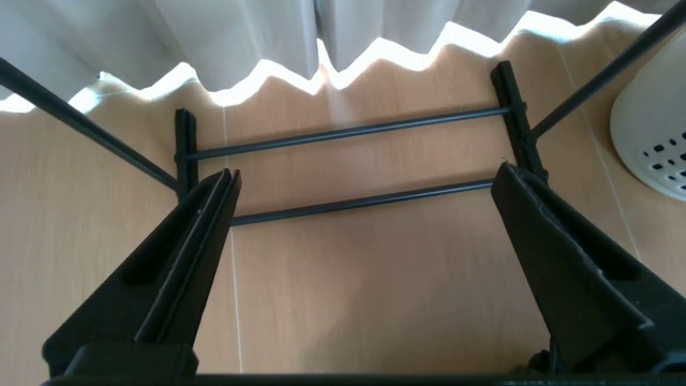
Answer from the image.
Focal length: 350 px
- quick q: the spot at pixel (399, 295) under 170 centimetres from the cam? (yes/no)
= yes
- Along the viewing direction, how far away is the spot at pixel (329, 154)? Report lengths in cm. No need to be exact.
= 80
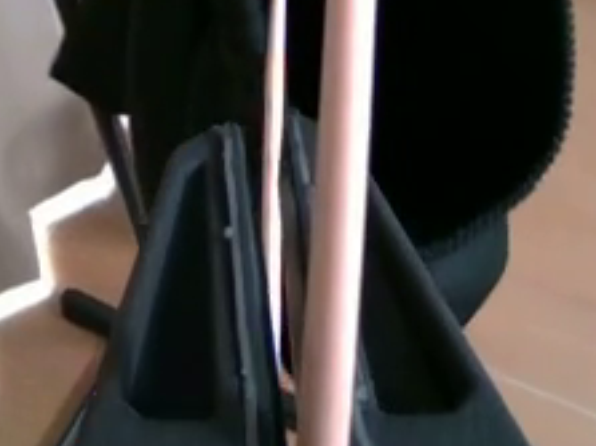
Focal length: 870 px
- quick q: the spot at pixel (17, 12) under 200 centimetres from the cam? (yes/no)
= yes
- Along the viewing direction, how far away is the spot at pixel (116, 239)? Report lengths in cm. No need to be exact.
= 133
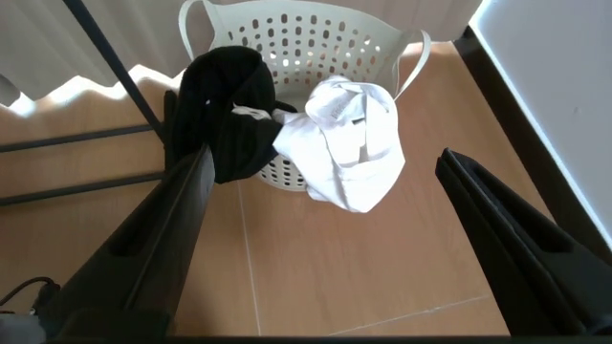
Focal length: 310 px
- quick q: the spot at pixel (282, 39) under 100 centimetres from the cam? (yes/no)
= yes
- Along the viewing direction, how far away is the spot at pixel (430, 290)? Report lengths in cm. No need to be exact.
= 76
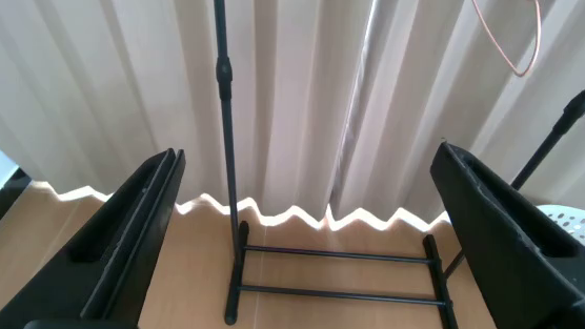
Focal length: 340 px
- quick q: the spot at pixel (259, 18) under 130 centimetres from the cam? (yes/no)
= yes
- Along the viewing direction, how far away is the spot at pixel (489, 150)? Report lengths in cm. No need to be exact.
= 115
